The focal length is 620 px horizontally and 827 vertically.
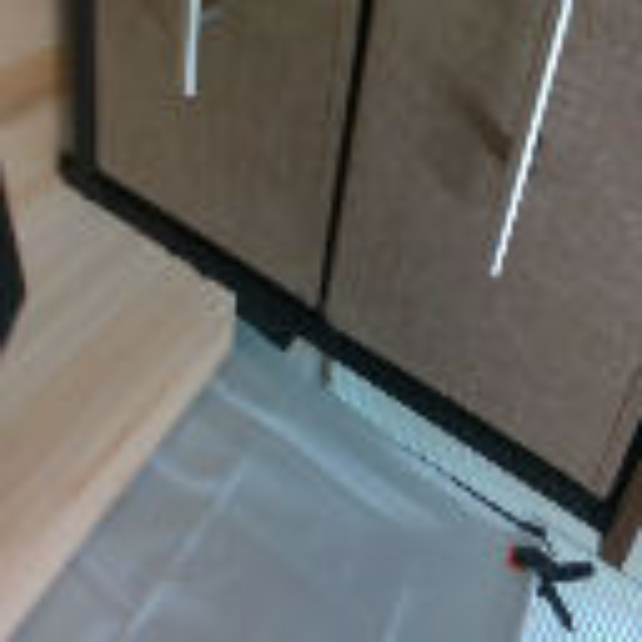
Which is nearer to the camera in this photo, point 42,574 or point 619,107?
point 619,107

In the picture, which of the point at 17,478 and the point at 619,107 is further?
the point at 17,478

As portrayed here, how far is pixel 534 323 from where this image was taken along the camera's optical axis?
0.369m

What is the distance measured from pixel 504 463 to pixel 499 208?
0.141 m

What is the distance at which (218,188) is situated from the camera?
0.447 meters

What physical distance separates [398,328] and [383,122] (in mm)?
102

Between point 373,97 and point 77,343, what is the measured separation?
1.164 ft

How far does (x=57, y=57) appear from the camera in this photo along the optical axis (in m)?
0.478

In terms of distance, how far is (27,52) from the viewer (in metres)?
0.451

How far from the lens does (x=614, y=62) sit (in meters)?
0.309

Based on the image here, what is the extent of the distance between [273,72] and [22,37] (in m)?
0.190

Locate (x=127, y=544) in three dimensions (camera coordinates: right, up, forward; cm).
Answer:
(-22.4, -19.4, 71.9)

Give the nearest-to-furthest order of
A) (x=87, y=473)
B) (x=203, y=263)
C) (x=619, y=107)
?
(x=619, y=107) < (x=203, y=263) < (x=87, y=473)

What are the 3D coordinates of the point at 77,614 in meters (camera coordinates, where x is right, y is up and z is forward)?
(-0.258, -0.234, 0.661)

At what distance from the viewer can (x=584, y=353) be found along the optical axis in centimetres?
36.1

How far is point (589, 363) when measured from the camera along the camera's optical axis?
1.188 ft

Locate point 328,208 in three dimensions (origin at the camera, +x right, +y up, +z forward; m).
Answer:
(0.004, 0.055, 0.409)

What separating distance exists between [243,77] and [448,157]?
14.3cm

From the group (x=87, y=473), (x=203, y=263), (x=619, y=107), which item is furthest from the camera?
(x=87, y=473)

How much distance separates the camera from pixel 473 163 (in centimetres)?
35.3

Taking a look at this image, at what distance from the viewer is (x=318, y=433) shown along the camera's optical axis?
89.7cm

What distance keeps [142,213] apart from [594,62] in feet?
1.076

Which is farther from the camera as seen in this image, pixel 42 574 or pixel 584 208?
pixel 42 574
